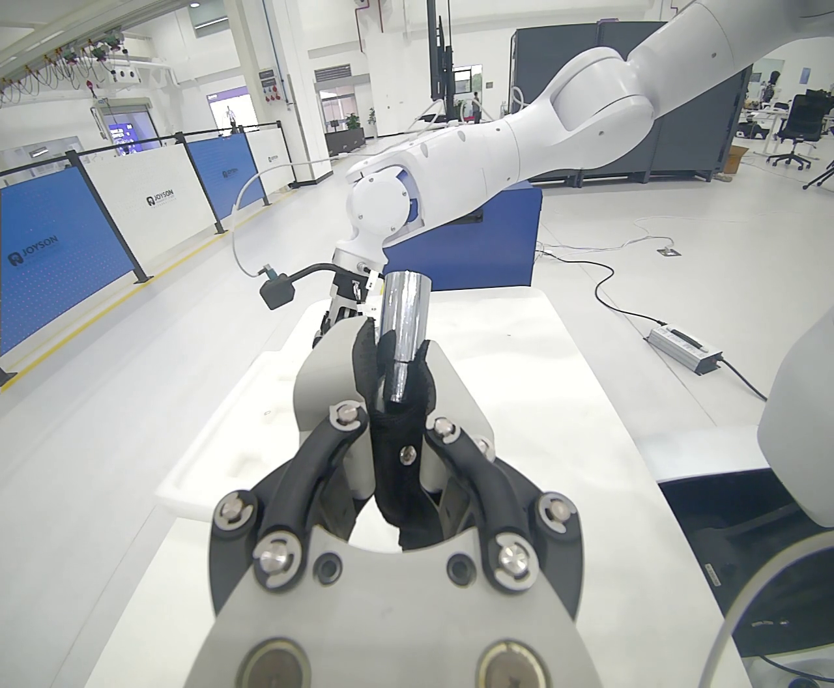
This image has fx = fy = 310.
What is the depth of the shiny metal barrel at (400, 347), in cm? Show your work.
Real size ~ 5.5 cm
Edges: (395, 400), (409, 271)
Size in pixels = sqrt((409 - 395)**2 + (400 - 271)**2) = 130 px
Distance = focal length * real size / size in pixels = 310 * 5.5 / 130 = 13.1 cm
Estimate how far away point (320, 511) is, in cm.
7.7
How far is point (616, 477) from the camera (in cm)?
36.4
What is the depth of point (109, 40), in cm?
403.4
